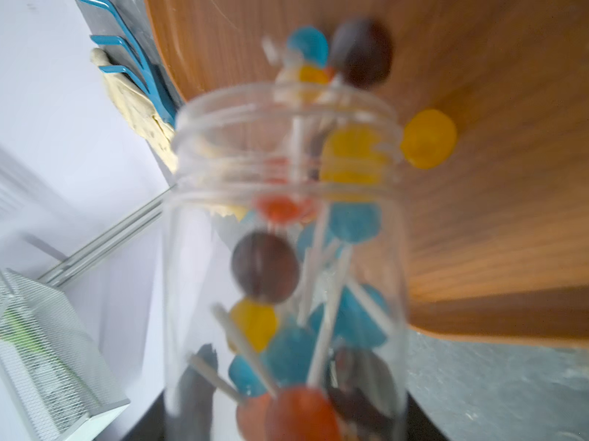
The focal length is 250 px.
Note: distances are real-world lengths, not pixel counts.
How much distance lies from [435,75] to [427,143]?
17 mm

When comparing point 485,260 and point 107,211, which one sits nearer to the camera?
point 485,260

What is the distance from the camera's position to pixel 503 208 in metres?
0.08

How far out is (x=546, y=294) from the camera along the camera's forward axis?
8.8 cm

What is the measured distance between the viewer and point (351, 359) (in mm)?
43

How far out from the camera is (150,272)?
0.57 m

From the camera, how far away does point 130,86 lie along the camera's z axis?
0.865ft

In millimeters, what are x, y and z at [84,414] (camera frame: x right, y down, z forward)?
(-302, 260, 337)

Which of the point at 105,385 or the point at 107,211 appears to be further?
the point at 107,211

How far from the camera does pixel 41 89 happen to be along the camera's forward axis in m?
0.31

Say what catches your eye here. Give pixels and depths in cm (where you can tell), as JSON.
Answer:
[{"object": "clear plastic jar", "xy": [189, 266]}, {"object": "brown tray", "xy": [514, 190], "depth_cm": 7.4}]

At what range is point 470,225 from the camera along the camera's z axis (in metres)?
0.09

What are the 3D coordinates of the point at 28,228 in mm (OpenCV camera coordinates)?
(-478, 13, 412)

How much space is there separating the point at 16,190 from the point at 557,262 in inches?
23.44

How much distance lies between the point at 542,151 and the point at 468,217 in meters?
0.03

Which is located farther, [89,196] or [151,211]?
[151,211]

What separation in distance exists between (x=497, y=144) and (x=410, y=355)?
0.17m

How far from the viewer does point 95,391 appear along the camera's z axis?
1.192 ft
